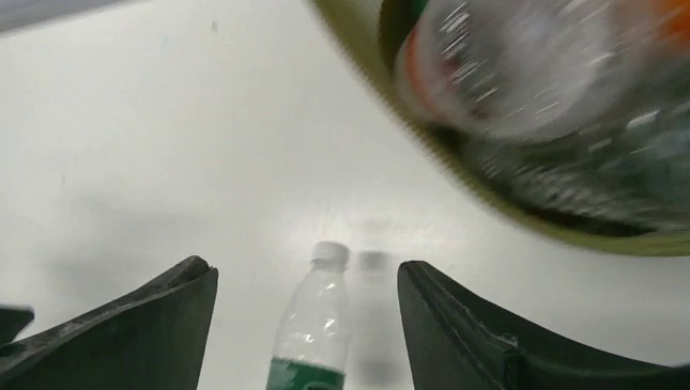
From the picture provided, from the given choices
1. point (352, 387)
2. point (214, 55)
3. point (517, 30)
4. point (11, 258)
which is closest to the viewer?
point (517, 30)

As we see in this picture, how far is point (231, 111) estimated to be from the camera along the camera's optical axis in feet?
1.910

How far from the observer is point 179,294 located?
105mm

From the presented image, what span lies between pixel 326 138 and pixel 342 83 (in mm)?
66

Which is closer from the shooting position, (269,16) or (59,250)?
(269,16)

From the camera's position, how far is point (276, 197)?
1.777 feet

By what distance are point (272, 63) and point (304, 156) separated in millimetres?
131

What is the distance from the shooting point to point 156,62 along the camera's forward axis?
25.21 inches

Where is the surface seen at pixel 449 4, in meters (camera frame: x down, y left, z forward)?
(-0.063, -0.035, 0.157)

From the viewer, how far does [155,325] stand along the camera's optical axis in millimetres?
90

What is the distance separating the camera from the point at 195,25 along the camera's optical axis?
62.5cm

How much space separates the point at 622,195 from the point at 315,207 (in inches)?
14.87

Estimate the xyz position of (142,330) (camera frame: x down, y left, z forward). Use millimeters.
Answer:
(26, 38, 84)

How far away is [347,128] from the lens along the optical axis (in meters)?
0.524

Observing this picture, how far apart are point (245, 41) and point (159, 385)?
1.840ft

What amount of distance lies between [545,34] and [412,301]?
8.9 cm

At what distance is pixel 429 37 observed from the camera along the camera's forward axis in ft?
0.532

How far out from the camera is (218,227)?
0.563 m

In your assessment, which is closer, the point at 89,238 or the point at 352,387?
the point at 352,387

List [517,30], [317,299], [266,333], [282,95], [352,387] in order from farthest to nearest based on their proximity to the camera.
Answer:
[282,95]
[266,333]
[352,387]
[317,299]
[517,30]

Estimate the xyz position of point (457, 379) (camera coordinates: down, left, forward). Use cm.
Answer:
(3.6, -2.2, 9.1)

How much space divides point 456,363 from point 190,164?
553 mm

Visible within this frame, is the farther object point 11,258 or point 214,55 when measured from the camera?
point 11,258
